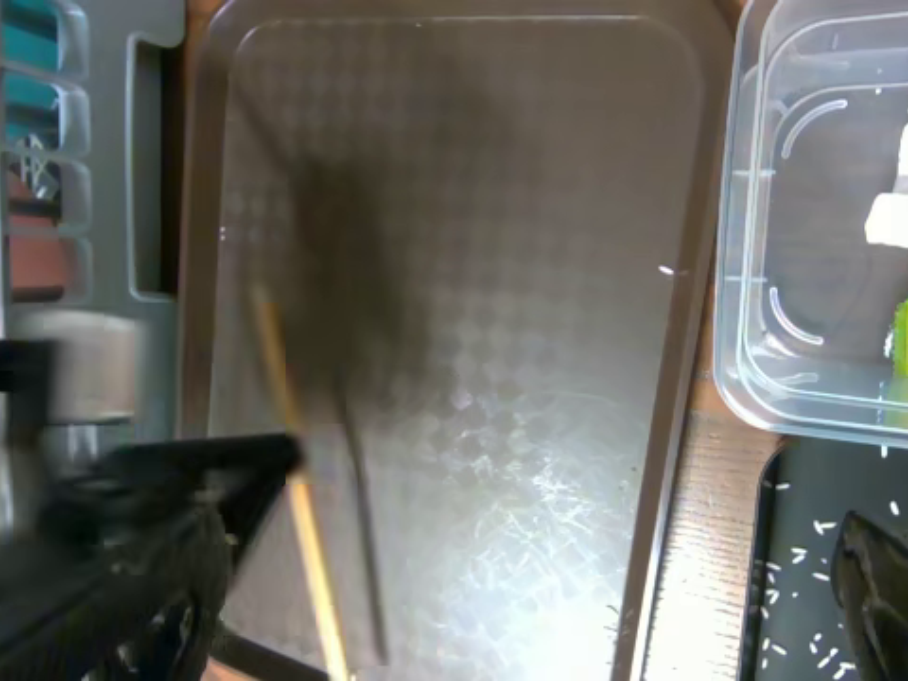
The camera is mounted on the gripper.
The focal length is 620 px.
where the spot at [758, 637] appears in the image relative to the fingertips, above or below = below
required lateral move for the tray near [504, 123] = left
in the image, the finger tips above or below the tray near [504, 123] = below
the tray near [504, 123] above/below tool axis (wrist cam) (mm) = up by 42
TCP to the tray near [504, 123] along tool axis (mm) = 246
